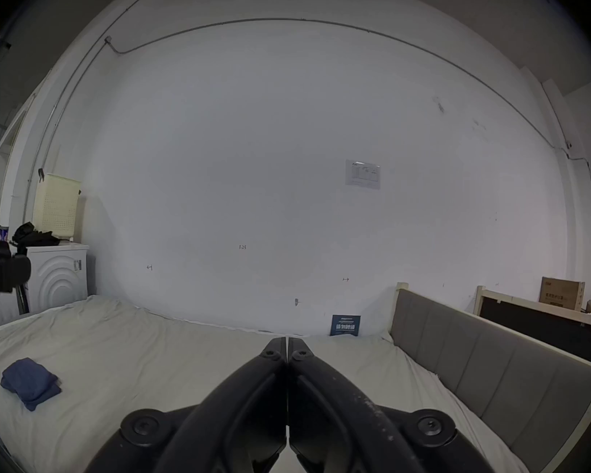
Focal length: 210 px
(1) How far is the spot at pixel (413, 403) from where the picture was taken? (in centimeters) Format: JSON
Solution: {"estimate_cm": 43.6}
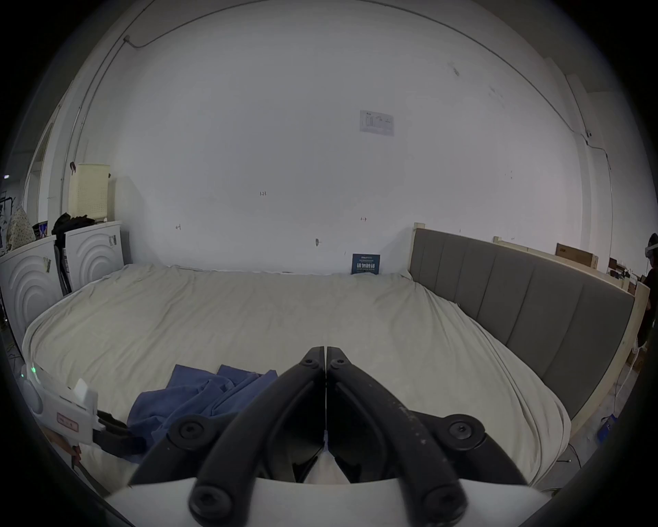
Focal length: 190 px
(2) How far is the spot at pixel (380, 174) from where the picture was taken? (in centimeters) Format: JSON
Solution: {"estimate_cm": 107.7}
